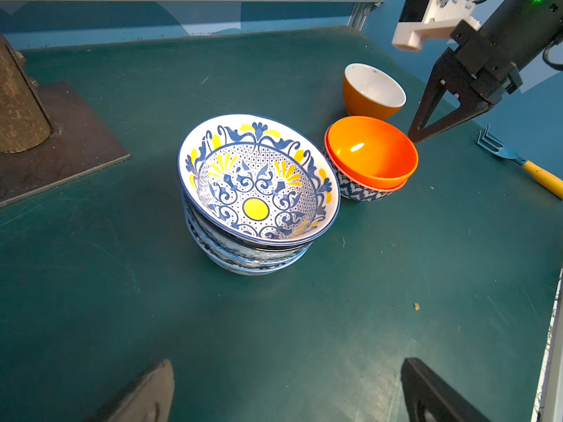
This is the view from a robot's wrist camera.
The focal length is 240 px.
At what distance from the camera does the point at (294, 309) appear?

The z-distance from the camera to the point at (294, 309) is 222 mm.

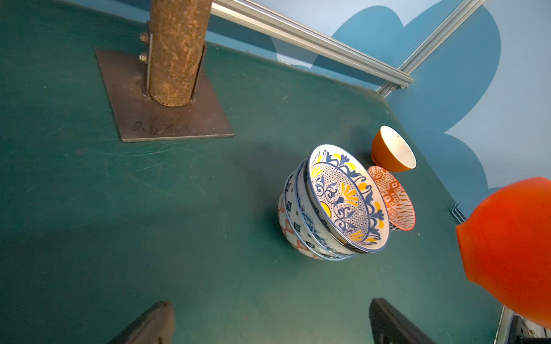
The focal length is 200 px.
At what distance from the camera does the point at (77, 146) appear?

The z-distance from the camera to the point at (77, 146) is 197 mm.

